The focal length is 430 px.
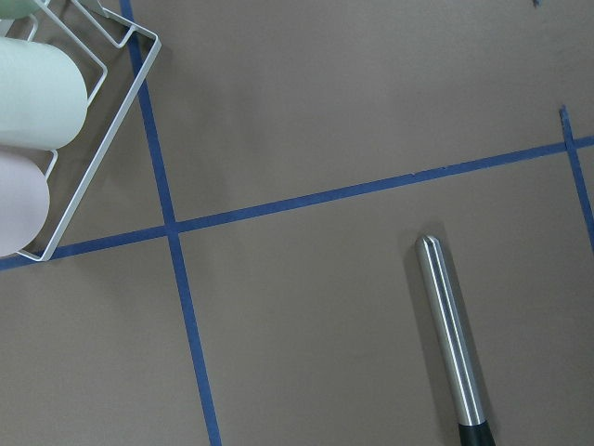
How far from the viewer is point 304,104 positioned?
1.339 ft

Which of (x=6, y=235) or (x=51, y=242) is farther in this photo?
(x=51, y=242)

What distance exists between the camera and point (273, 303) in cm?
39.5

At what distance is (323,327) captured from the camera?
39.7 centimetres

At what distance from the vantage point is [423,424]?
1.314 ft

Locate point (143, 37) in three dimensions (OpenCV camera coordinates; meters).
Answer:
(-0.142, -0.173, 0.396)

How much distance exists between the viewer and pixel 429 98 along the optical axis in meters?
0.419

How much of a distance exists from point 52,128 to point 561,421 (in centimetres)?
50.3

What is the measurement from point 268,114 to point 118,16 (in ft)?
0.523

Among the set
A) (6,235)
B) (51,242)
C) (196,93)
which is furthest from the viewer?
(196,93)

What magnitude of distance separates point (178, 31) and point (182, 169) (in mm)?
130

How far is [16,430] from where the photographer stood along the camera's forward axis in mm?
369

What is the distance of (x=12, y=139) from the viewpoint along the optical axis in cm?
26.9

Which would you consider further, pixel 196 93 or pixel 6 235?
pixel 196 93

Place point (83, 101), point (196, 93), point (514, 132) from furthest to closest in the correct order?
1. point (514, 132)
2. point (196, 93)
3. point (83, 101)

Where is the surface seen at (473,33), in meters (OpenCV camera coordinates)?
(0.175, -0.190, 0.428)

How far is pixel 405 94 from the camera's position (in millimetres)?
418

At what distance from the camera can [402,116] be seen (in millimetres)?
416

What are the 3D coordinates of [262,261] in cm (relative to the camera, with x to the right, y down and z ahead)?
(-3.2, 3.3, 39.6)

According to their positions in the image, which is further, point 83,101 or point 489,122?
point 489,122

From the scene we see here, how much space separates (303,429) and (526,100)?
382 millimetres

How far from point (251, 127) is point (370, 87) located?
4.78 inches

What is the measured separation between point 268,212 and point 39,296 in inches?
8.41
